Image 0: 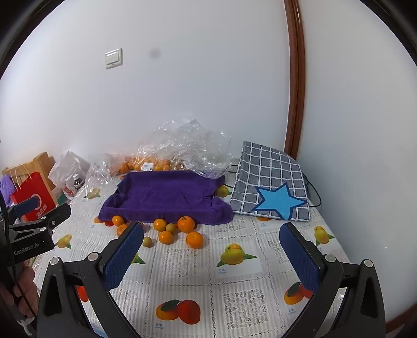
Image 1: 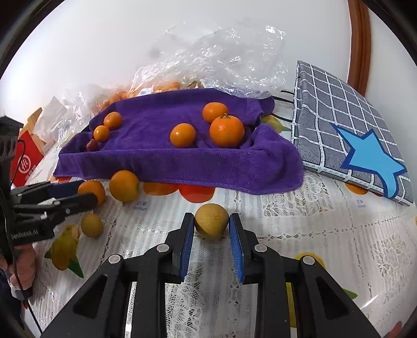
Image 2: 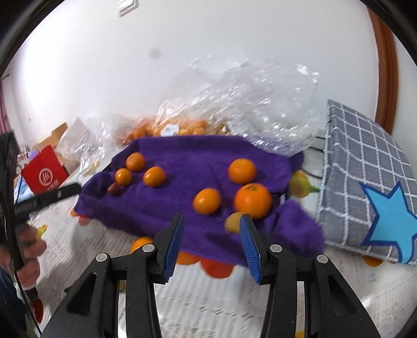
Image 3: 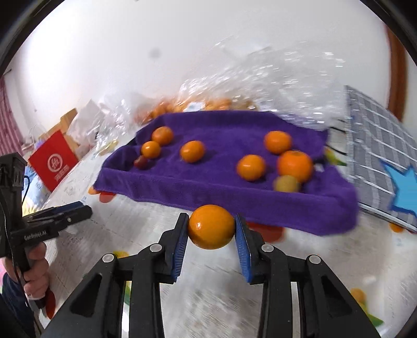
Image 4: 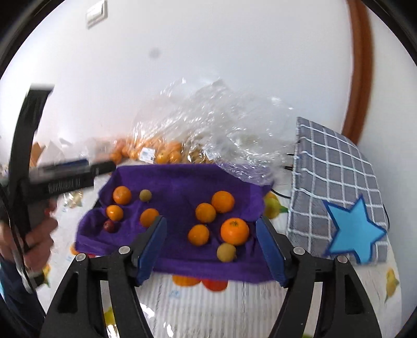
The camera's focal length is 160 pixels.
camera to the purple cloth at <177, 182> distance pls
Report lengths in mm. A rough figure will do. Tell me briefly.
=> Looks like 347 mm.
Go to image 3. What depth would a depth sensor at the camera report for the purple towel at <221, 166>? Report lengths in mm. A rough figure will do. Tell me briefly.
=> Around 228 mm.
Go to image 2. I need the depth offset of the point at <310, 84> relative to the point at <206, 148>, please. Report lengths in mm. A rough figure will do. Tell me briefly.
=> -127 mm, approximately.
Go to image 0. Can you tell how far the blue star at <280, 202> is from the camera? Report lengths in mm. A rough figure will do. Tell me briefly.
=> It's about 434 mm away.
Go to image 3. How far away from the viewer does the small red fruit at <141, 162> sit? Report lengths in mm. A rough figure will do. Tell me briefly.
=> Roughly 245 mm.
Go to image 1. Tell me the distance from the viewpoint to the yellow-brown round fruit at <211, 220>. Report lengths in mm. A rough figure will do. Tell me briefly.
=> Roughly 108 mm from the viewpoint.
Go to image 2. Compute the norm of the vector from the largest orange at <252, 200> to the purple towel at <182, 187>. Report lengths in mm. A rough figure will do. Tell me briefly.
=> ~121 mm
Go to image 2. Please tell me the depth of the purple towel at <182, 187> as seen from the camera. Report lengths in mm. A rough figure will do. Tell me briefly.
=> 250 mm or so.
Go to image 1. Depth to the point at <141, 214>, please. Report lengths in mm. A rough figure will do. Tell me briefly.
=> The point at <141, 214> sits about 148 mm away.
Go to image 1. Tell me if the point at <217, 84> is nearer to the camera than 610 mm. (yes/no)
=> Yes.
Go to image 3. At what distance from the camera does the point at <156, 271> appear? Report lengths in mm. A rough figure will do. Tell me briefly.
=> Close to 64 mm.
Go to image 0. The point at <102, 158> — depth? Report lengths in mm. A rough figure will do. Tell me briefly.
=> 567 mm, roughly.
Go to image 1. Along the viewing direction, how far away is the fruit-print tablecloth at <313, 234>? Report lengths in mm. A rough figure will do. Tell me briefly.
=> Maybe 116 mm.
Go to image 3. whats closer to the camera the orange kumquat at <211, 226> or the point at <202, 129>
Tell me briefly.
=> The orange kumquat at <211, 226> is nearer.
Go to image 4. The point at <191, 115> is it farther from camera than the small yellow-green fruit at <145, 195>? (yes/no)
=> Yes.
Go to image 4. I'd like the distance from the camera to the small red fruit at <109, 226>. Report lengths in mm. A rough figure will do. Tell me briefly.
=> Depth: 250 mm.
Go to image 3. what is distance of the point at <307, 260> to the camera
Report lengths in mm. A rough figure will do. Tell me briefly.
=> 64 mm or so.
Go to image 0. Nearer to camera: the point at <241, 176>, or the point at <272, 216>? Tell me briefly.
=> Closer: the point at <272, 216>
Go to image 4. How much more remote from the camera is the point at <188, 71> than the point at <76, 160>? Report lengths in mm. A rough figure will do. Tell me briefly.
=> That's about 177 mm.
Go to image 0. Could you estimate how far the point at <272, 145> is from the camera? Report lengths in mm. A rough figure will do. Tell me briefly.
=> Estimated at 742 mm.
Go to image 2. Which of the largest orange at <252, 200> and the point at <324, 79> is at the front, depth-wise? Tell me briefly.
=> the largest orange at <252, 200>
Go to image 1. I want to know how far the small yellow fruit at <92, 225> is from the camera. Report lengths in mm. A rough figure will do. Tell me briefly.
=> It's 121 mm away.
